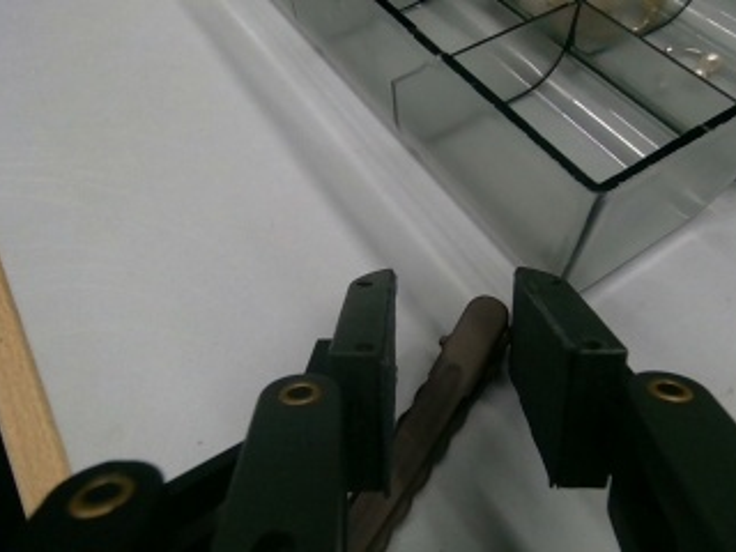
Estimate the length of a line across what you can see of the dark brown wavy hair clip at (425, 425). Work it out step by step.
Real span ≈ 1.0 cm
Opposite edges: (404, 414), (450, 439)
Span in pixels = √((450 - 404)² + (439 - 414)²) = 52 px
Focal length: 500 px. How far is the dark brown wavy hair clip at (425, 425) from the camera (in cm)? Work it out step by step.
Depth = focal length × real span / span in pixels = 500 × 1.0 / 52 = 9.6 cm
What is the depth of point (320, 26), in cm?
15.0
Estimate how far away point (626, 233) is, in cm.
9.9
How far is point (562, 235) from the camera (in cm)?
9.1
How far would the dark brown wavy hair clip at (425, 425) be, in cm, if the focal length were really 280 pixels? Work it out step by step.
Depth = focal length × real span / span in pixels = 280 × 1.0 / 52 = 5.4 cm
